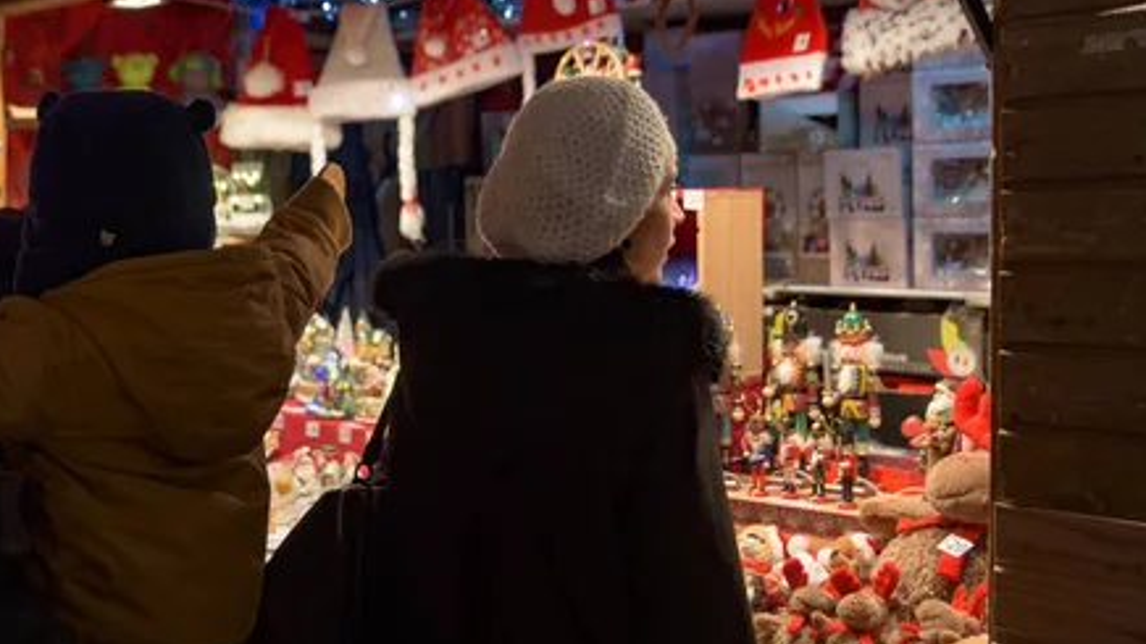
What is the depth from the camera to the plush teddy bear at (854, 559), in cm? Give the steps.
Edge pixels: (825, 559), (877, 559)
Real size parallel to the image plane ≈ 11.1 cm
Size in the image = 877 - 825 = 52 px
Focal length ≈ 1320 px
Distance = focal length · real size / size in the image = 1320 · 11.1 / 52 = 281.8 cm
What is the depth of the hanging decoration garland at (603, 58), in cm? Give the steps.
Edge pixels: (556, 66), (642, 68)
Real size parallel to the image plane ≈ 25.1 cm
Size in the image = √((642 - 556)² + (68 - 66)²) = 86 px
Distance = focal length · real size / size in the image = 1320 · 25.1 / 86 = 385.3 cm
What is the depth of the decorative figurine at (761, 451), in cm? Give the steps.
Edge pixels: (758, 416), (763, 495)
Real size parallel to the image plane ≈ 20.8 cm
Size in the image = √((763 - 758)² + (495 - 416)²) = 79 px
Distance = focal length · real size / size in the image = 1320 · 20.8 / 79 = 347.5 cm
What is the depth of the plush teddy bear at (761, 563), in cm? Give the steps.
Edge pixels: (758, 524), (770, 611)
Real size parallel to the image plane ≈ 19.6 cm
Size in the image = √((770 - 758)² + (611 - 524)²) = 88 px
Distance = focal length · real size / size in the image = 1320 · 19.6 / 88 = 294.0 cm
